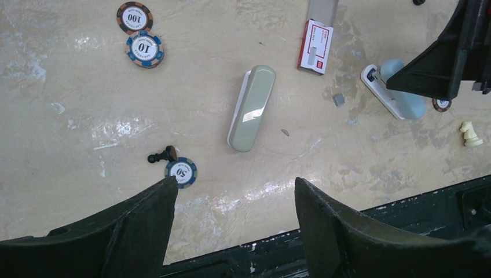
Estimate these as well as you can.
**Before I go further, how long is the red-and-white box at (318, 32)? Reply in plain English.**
The maximum extent of the red-and-white box at (318, 32) is roughly 71 mm.

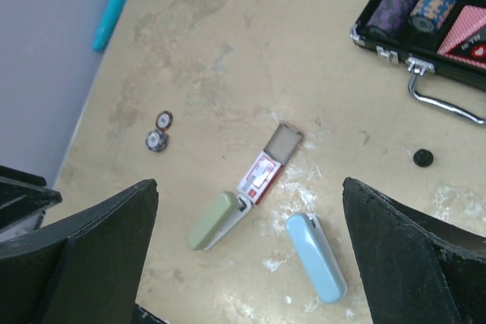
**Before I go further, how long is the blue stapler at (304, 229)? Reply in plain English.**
The maximum extent of the blue stapler at (304, 229) is roughly 102 mm.

